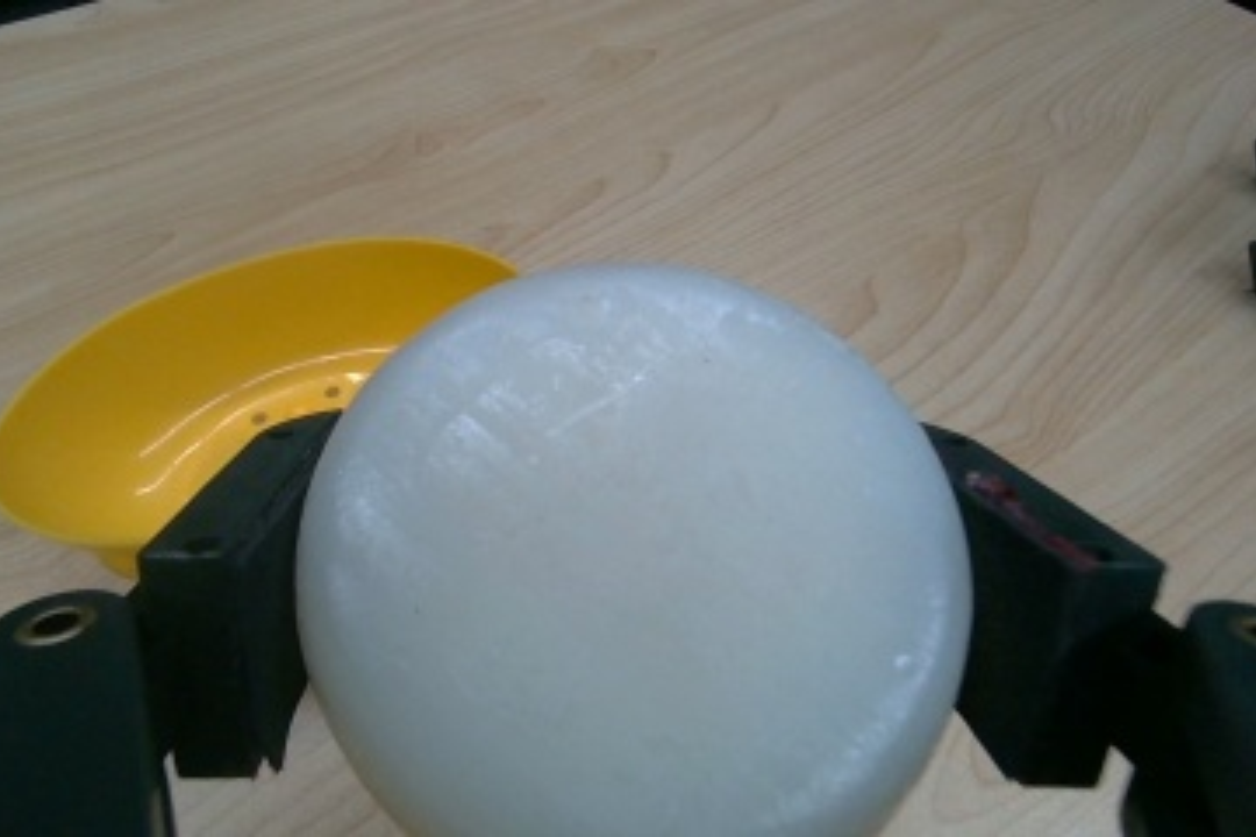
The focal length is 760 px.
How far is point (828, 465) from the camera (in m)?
0.07
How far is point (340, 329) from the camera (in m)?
0.21
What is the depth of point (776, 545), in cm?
6.7
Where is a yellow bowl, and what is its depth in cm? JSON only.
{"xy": [211, 395], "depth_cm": 19.9}
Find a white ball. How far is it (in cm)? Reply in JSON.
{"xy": [629, 559], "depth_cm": 6.7}
